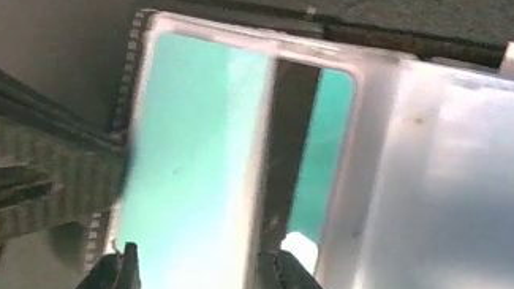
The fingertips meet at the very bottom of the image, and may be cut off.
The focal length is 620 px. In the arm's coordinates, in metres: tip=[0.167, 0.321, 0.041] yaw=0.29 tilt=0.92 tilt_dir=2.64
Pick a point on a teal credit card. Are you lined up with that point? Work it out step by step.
Teal credit card: at (239, 127)
Spot straight below the gripper: (315, 259)
Error right in the image: about -0.012 m
Error up in the image: about 0.027 m
Image right, in the arm's axes = (cos(yaw), sin(yaw)) = (cos(0.29), sin(0.29)) = (0.958, 0.286)
Image up, in the arm's axes = (-sin(yaw), cos(yaw)) = (-0.286, 0.958)
Move = error right * image right + error up * image up = -0.012 * (0.958, 0.286) + 0.027 * (-0.286, 0.958) = (-0.019, 0.022) m
Target = tip + move = (0.167, 0.321) + (-0.019, 0.022) = (0.148, 0.343) m
Length of the move = sqrt((-0.019)^2 + 0.022^2) = 0.029 m
Lined up (within 0.02 m)? 0.029 >= 0.02, so no
